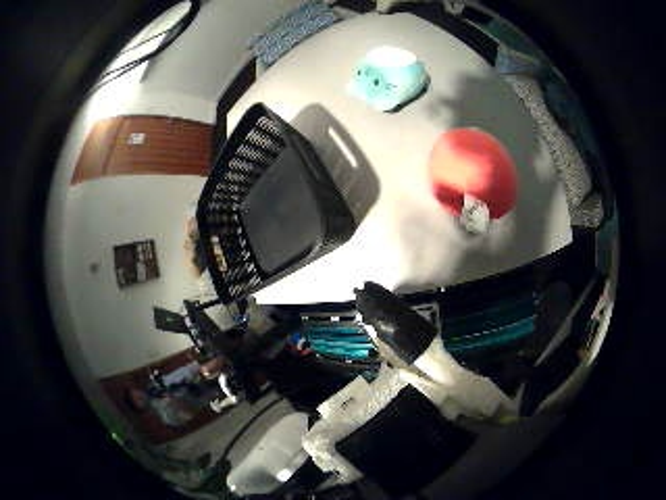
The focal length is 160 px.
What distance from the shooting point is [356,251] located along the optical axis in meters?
0.28

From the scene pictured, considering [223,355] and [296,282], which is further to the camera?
[223,355]

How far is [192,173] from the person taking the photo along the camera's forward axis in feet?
6.40

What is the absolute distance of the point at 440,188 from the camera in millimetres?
160

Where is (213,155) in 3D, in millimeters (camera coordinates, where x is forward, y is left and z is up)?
(2287, 2219, 1740)

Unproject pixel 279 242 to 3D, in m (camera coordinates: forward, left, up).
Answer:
(0.380, 0.122, 0.008)

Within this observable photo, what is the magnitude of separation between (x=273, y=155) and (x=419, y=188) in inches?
12.81

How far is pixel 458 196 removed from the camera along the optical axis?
0.15 metres

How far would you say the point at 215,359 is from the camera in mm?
565

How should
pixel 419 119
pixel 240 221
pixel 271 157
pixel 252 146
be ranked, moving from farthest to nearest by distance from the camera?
pixel 240 221 → pixel 271 157 → pixel 252 146 → pixel 419 119

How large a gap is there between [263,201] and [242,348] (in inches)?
29.45

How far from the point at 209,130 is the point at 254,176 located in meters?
3.61

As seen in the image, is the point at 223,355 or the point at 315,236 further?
the point at 223,355

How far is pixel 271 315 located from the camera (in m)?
1.02

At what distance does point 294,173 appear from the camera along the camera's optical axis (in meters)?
0.33

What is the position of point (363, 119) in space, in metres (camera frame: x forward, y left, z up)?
(0.239, -0.063, 0.235)

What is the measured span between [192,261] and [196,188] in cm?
219.2

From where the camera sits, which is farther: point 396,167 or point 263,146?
point 263,146

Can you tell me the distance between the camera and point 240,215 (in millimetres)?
455

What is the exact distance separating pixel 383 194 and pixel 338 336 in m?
0.36

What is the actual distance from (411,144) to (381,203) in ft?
0.36

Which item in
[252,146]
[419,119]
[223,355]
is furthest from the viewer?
[223,355]

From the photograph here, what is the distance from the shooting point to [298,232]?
344 millimetres
